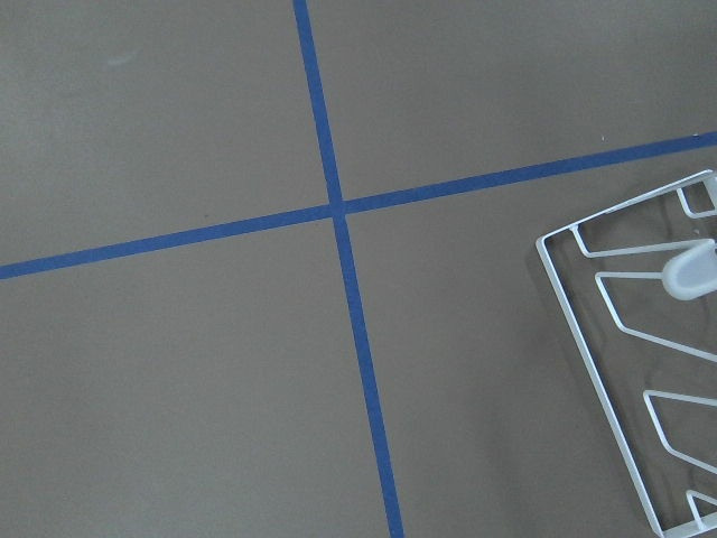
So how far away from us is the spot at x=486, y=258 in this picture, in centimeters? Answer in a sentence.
The spot at x=486, y=258 sits 38.1 cm from the camera.
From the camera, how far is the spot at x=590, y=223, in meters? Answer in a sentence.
The distance between the lens and the spot at x=590, y=223 is 0.378 m.
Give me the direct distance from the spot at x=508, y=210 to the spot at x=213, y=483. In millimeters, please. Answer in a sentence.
The spot at x=508, y=210 and the spot at x=213, y=483 sit about 297 mm from each other.
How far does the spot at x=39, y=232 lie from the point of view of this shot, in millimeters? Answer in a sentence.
From where the picture was taken, the spot at x=39, y=232 is about 397 mm away.
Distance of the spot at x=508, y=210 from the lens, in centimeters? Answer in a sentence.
In camera coordinates, the spot at x=508, y=210 has a depth of 38.2 cm.
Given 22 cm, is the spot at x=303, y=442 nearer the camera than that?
no
